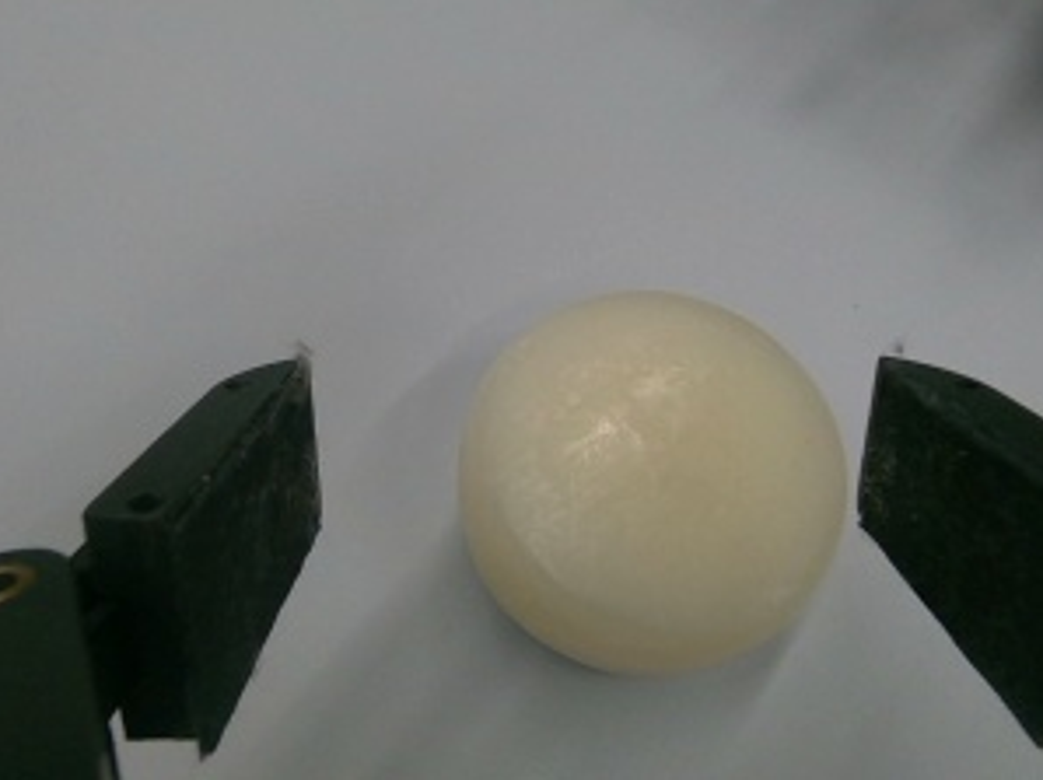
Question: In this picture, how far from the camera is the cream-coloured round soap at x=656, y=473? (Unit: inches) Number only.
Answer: 4.8

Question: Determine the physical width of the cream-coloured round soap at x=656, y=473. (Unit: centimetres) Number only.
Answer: 6.6

